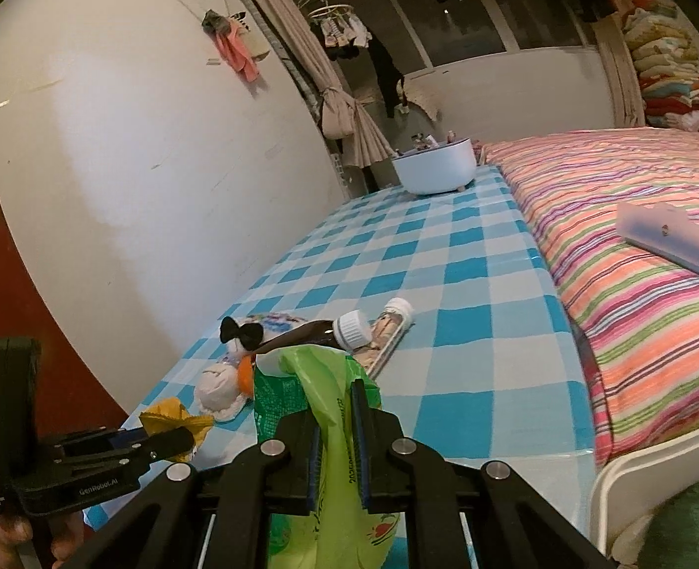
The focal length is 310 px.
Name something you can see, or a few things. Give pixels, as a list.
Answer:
- striped bed (634,282)
- clear tube (386,332)

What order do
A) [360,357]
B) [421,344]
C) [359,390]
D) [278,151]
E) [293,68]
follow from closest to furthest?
[359,390], [360,357], [421,344], [278,151], [293,68]

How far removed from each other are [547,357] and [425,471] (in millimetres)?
190

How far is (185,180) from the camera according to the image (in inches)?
30.08

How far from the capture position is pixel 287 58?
1342 millimetres

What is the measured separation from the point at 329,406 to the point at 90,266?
2.272ft

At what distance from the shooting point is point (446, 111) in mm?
2180

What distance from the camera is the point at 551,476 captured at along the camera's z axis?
0.12 meters

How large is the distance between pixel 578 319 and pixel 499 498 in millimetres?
284

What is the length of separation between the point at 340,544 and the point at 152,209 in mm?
824

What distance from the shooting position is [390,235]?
0.59 metres

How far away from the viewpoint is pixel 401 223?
63.2 centimetres

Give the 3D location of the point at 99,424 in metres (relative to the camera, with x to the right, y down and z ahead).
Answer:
(-0.409, 0.217, 0.331)

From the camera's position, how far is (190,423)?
18.7 centimetres

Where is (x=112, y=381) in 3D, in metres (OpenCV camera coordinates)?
(-0.519, 0.199, 0.490)

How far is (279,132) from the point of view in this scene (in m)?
1.23

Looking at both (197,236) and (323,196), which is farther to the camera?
(323,196)

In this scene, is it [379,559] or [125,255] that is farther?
[125,255]
